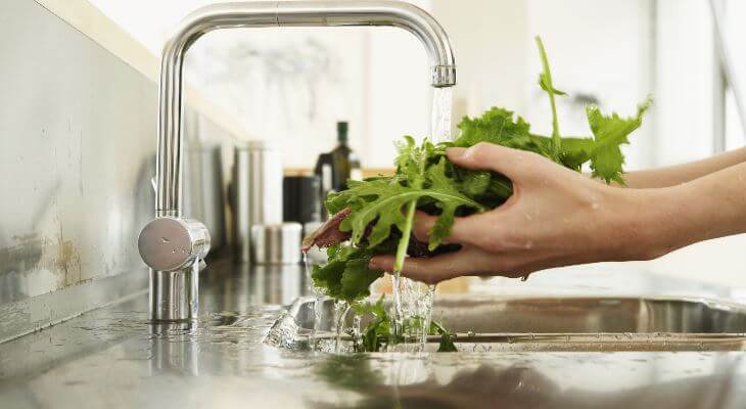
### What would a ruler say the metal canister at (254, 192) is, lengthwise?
0.19 meters

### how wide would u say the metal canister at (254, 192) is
0.08 meters

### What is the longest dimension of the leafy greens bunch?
0.23 meters

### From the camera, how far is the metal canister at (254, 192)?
1.83 meters

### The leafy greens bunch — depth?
0.69 meters

